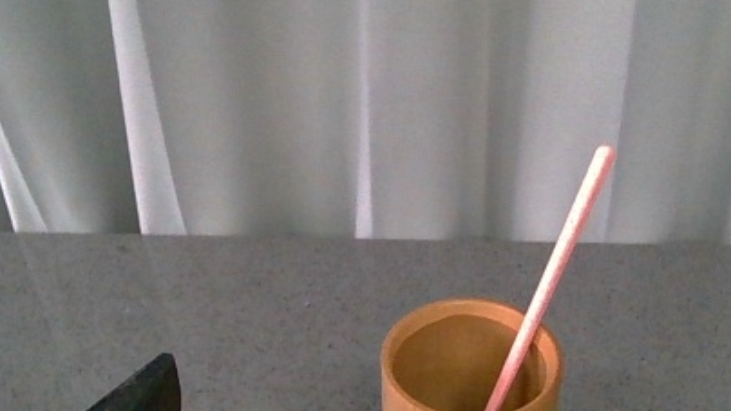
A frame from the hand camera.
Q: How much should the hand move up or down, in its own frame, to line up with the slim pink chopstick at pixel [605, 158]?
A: Down 6.4 centimeters.
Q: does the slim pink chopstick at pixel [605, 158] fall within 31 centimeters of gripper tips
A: Yep.
